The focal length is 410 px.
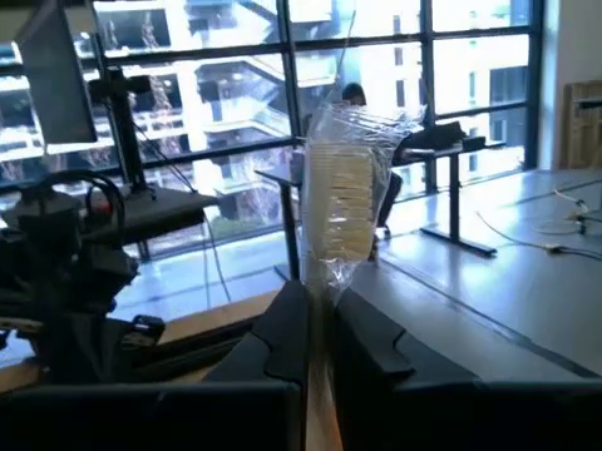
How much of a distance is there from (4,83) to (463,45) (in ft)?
14.22

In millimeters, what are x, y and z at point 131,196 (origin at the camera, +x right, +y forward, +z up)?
(-516, 1206, 89)

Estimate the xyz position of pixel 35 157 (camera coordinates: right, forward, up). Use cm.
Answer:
(-210.1, 309.1, 54.1)

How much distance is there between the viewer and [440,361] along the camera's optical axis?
0.213ft

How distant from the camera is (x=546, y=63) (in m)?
4.74

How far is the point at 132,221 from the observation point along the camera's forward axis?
956 millimetres

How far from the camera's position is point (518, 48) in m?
4.73

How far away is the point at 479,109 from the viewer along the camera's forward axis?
4715mm

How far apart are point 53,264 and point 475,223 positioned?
362.8 cm

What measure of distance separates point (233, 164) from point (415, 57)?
218.3cm

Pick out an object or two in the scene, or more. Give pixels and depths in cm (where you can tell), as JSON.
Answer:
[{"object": "wrapped toothbrush", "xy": [320, 286], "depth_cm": 9.4}, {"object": "clear wrapper", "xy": [341, 187]}]

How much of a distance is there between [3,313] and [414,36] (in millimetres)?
4517

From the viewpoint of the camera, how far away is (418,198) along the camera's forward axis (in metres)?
4.31

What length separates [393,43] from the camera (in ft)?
13.33

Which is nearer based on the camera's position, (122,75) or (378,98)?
(122,75)

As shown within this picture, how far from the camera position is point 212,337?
0.65m

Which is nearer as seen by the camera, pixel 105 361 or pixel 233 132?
pixel 105 361

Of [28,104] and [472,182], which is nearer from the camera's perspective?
[28,104]
